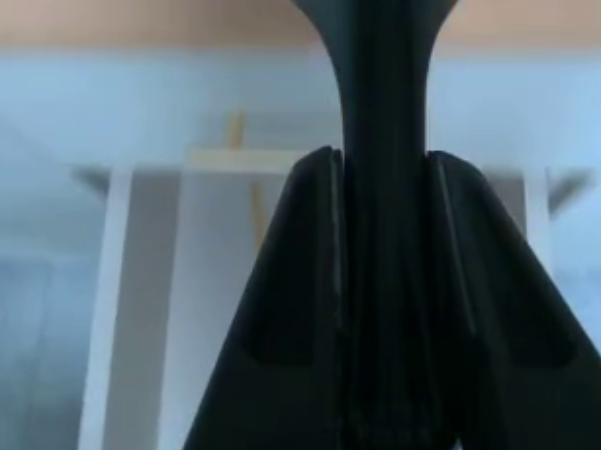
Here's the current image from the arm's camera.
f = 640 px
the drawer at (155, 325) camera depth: 60.2 centimeters
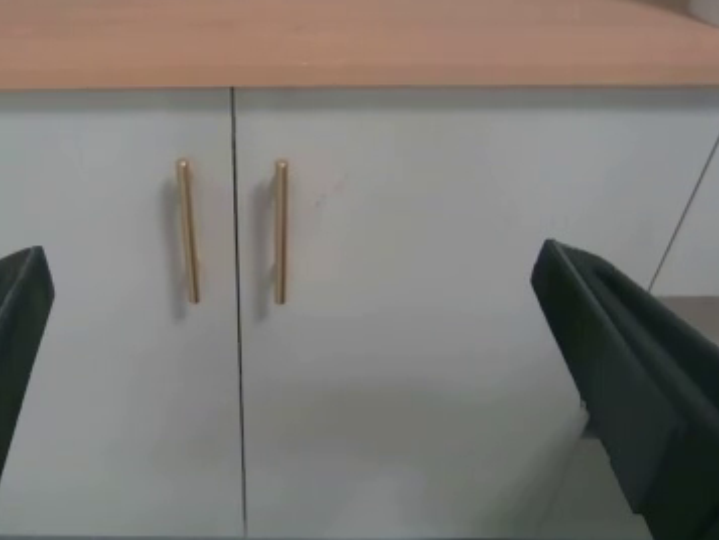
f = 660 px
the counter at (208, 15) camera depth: 59.1 centimeters
